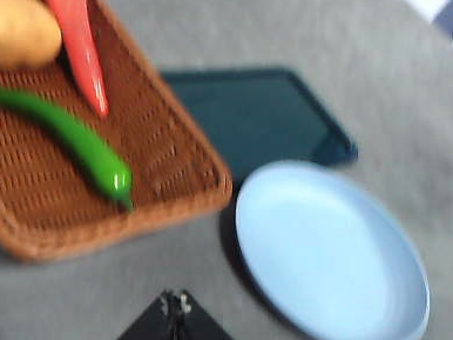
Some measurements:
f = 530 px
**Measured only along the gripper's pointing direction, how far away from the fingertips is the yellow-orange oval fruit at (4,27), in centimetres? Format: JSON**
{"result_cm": 33.8}

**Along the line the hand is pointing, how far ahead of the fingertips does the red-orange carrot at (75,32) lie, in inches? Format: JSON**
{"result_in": 15.0}

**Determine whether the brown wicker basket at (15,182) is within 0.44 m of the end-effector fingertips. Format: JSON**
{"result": true}

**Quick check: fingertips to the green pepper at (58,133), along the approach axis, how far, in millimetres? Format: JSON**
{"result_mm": 301}

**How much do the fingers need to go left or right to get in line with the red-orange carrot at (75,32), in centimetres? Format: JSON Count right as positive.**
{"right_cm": -8.9}

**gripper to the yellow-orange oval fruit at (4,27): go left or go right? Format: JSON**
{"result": "left"}

